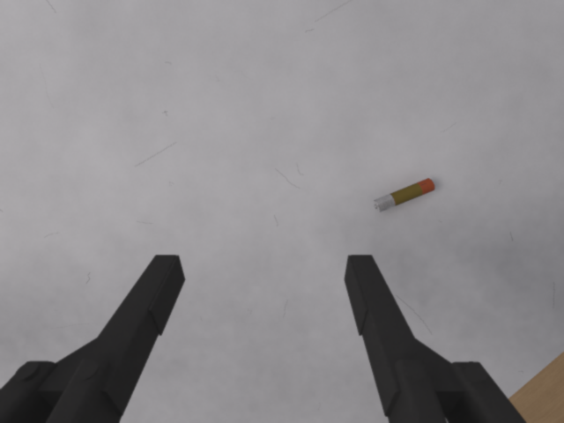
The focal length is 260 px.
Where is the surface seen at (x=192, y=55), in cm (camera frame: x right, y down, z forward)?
(-6.6, -11.6, 19.4)

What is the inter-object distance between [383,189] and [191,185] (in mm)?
153

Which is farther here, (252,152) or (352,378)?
(352,378)

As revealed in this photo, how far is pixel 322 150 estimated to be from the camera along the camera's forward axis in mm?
203

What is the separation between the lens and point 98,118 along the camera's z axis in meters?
0.20

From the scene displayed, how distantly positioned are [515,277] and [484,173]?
0.09 m

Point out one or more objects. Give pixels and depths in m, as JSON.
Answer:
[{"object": "battery", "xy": [404, 195], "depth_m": 0.197}]

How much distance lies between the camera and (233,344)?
231 millimetres

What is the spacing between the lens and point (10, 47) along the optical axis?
0.20 meters

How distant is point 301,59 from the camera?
19.3 centimetres

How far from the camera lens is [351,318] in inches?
8.86

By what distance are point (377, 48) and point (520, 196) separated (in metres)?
0.16

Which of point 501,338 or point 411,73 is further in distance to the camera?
point 501,338

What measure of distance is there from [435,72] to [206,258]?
22.7 cm

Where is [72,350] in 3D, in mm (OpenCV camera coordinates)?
(-187, 124, 235)

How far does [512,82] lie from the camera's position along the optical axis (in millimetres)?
193

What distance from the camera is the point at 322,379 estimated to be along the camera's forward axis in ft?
0.77
